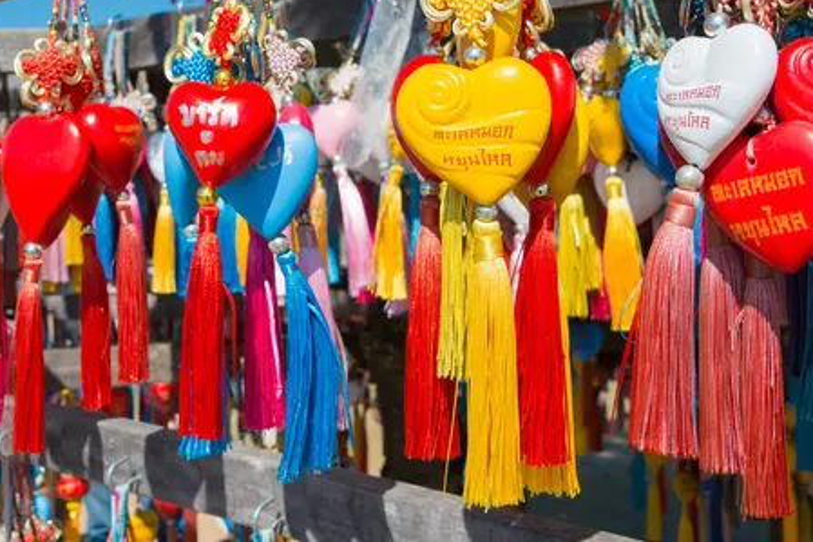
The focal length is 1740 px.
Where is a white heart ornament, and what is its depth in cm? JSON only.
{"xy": [714, 89], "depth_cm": 53.8}
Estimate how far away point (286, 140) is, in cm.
65.8
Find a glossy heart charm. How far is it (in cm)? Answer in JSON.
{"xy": [475, 124], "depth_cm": 57.2}
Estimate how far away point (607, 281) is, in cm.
82.5
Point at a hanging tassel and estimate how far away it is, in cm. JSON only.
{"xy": [491, 374], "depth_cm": 58.2}
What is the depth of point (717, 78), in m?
0.54
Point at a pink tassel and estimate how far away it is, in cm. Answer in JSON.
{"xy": [261, 343], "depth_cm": 66.9}
